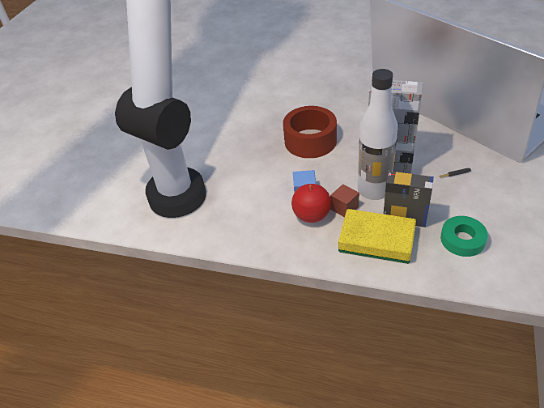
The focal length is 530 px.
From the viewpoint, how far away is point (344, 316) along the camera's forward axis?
5.186 ft

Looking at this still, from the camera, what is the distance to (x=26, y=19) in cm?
151.9

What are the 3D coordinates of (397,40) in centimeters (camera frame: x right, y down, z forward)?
(23.7, -30.8, 98.3)

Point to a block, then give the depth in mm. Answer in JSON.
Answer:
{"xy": [344, 200], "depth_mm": 864}

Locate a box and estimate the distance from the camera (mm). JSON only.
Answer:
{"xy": [408, 196], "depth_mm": 814}

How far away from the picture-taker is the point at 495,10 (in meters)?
1.34

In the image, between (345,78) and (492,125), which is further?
(345,78)

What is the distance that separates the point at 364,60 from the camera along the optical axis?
122.5cm

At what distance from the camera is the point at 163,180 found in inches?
34.60

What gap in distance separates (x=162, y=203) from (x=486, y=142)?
60.2 centimetres

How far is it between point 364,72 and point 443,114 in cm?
24.9

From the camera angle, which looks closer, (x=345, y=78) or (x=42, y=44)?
(x=345, y=78)

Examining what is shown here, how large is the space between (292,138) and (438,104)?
0.29 metres

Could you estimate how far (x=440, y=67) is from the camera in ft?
3.09

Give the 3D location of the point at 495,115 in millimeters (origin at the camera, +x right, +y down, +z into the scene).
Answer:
(394, -156, 911)

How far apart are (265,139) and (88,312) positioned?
964mm

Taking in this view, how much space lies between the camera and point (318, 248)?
841mm

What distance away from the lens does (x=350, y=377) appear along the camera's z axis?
1443mm

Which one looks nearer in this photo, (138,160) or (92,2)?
(138,160)
